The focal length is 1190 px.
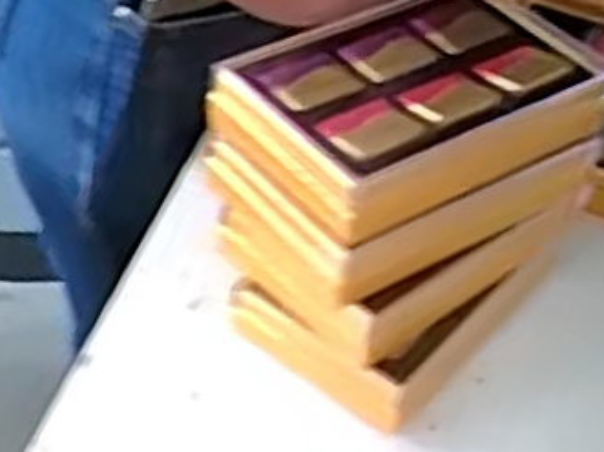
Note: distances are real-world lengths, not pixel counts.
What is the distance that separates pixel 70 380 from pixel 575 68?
296 millimetres

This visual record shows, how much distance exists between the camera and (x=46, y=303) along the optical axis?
5.352 feet

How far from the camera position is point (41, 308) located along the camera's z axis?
1.641 metres

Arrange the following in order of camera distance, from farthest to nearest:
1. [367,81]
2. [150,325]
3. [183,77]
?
[183,77] > [150,325] > [367,81]

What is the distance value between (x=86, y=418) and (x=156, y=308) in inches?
3.32

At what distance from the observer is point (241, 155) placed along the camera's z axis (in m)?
0.572

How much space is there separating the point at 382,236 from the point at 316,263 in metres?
0.043

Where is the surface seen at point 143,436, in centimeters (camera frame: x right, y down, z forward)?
(-7.8, 10.3, 57.7)

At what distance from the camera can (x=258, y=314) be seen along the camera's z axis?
616 millimetres

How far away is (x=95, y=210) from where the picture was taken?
0.766 meters

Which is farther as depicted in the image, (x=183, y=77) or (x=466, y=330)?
(x=183, y=77)

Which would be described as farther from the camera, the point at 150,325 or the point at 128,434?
the point at 150,325

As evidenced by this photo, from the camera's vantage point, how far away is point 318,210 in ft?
1.771

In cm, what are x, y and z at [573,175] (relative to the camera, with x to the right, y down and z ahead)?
(14.1, -2.6, 62.3)

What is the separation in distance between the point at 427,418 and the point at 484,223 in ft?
0.334

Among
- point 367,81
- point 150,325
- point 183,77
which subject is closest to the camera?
point 367,81

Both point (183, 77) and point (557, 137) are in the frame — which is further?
point (183, 77)

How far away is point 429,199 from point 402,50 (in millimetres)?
89

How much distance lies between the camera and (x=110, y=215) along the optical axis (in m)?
0.764

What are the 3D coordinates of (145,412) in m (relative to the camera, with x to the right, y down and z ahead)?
(-0.078, 0.093, 0.585)

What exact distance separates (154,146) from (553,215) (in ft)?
0.819

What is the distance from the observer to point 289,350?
61.5 centimetres

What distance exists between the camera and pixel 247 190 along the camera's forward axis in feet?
1.921
